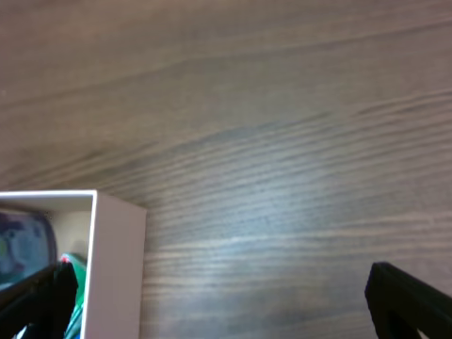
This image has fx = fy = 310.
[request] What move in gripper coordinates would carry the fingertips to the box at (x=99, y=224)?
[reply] 9.2 centimeters left, then 6.7 centimeters down, then 12.5 centimeters forward
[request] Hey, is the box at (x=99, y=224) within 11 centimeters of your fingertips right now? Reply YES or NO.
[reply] NO
